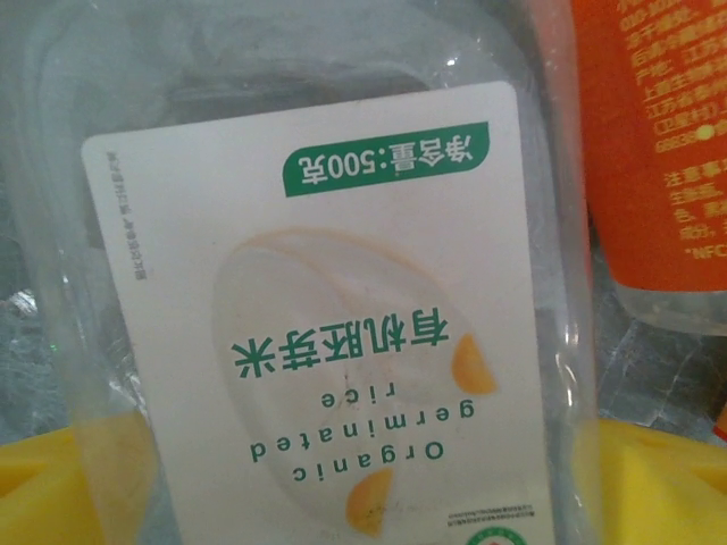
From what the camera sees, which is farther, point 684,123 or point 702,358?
point 702,358

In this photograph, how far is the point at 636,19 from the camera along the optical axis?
0.07m

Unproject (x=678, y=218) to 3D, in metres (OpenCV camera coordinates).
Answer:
(0.052, -0.009, 0.071)

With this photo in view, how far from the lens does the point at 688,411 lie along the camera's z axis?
5.23 inches

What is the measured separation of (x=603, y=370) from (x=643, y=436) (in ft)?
0.17

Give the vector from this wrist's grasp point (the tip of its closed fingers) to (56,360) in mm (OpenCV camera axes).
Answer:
(-80, -12, 22)

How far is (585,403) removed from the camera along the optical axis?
0.414 feet

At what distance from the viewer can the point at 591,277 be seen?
12.4 centimetres

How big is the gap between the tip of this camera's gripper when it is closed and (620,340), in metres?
0.08

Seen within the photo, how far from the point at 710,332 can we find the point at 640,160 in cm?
8.2

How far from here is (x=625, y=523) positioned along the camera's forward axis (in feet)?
0.25

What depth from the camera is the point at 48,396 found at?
0.12 m

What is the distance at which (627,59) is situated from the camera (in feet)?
0.23

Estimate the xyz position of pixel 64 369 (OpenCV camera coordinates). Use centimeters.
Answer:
(-7.6, 2.5, 11.5)

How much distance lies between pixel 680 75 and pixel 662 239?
2.5cm

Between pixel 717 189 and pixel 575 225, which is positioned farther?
pixel 575 225

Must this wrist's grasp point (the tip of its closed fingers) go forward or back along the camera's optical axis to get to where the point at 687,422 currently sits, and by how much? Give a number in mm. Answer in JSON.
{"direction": "forward", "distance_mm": 40}

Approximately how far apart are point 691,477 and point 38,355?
0.14 m

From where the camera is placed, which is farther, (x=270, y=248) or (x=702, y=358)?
(x=702, y=358)

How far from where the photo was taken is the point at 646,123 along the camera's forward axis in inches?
2.77

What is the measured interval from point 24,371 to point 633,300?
0.543 feet

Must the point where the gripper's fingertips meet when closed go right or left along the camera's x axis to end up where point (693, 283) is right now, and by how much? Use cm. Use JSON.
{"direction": "right", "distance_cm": 5.4}

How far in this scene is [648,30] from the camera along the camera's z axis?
0.219 feet

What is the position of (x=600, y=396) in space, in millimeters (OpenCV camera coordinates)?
(71, 36, 129)

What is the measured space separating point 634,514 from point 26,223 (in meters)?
0.14
